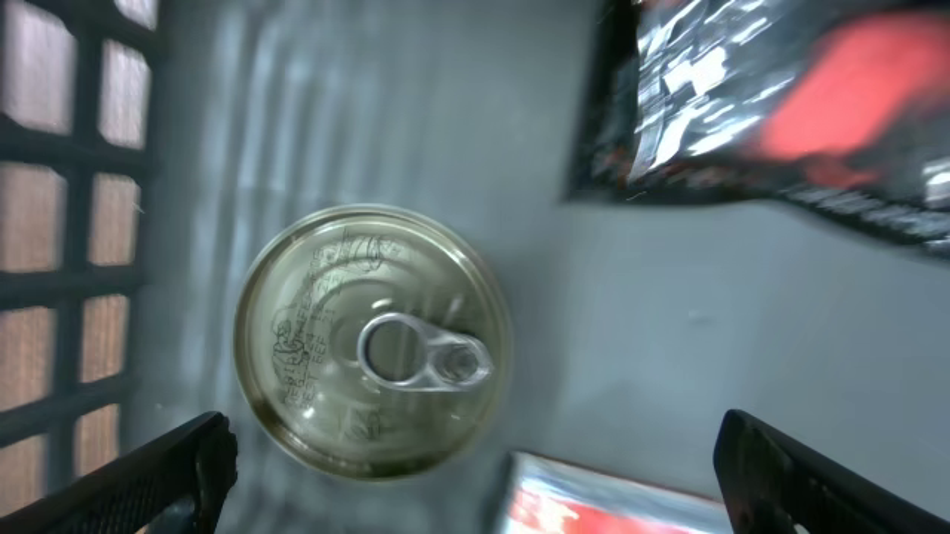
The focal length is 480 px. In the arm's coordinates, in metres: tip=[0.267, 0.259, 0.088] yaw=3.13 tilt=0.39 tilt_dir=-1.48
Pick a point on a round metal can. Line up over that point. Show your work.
Round metal can: pixel (364, 261)
Going straight down, the gripper lands at: (481, 352)
Offset right in the picture: about -0.040 m
Offset up in the picture: about 0.030 m
Picture right, in the arm's axes = (cos(yaw), sin(yaw)) = (cos(3.13), sin(3.13)) = (-1.000, 0.012)
Picture up, in the arm's axes = (-sin(yaw), cos(yaw)) = (-0.012, -1.000)
Move = offset right * picture right + offset up * picture up = -0.040 * (-1.000, 0.012) + 0.030 * (-0.012, -1.000) = (0.040, -0.030) m
Goal = tip + move = (0.267, 0.259) + (0.040, -0.030) = (0.307, 0.229) m
Distance to move = sqrt(0.040^2 + (-0.030)^2) = 0.050 m
Lined up before moving (within 0.02 m)? 0.050 >= 0.02, so no
